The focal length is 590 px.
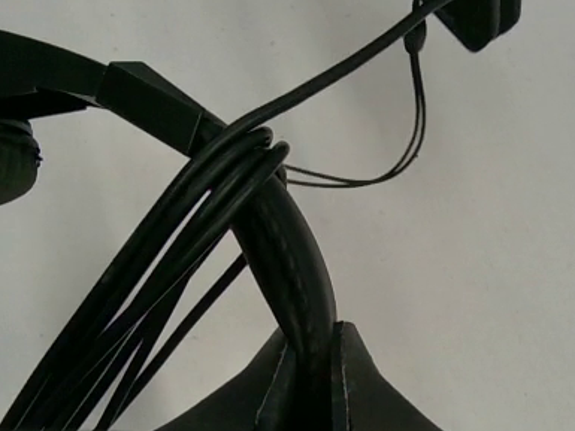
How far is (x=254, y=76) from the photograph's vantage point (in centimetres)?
52.2

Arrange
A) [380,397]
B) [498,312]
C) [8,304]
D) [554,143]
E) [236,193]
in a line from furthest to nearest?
[554,143]
[498,312]
[8,304]
[236,193]
[380,397]

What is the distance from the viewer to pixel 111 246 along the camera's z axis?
44.4cm

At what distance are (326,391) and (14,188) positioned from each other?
0.094m

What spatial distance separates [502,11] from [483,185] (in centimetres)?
29.4

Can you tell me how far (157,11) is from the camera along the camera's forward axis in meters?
0.535

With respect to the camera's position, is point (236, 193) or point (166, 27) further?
point (166, 27)

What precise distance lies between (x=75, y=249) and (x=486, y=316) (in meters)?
0.321

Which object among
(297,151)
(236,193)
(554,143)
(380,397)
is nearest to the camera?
(380,397)

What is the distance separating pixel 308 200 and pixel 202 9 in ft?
0.662

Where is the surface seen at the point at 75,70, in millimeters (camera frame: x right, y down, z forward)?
(-46, -31, 136)

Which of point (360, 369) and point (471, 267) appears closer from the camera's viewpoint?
point (360, 369)

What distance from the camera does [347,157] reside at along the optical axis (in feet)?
1.647

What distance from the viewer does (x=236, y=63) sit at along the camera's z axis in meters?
0.525

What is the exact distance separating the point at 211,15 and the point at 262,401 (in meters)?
0.494

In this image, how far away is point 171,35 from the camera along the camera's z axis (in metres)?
0.527

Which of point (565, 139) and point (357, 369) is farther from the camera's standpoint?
point (565, 139)

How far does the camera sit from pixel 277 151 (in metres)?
0.129

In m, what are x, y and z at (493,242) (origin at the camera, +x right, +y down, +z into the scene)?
(0.177, 0.023, 0.488)

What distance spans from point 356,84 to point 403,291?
196mm

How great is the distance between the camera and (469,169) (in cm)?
51.5

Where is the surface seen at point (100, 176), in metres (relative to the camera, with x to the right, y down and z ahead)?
(-0.141, -0.029, 0.466)

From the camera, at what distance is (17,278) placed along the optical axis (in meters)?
0.426
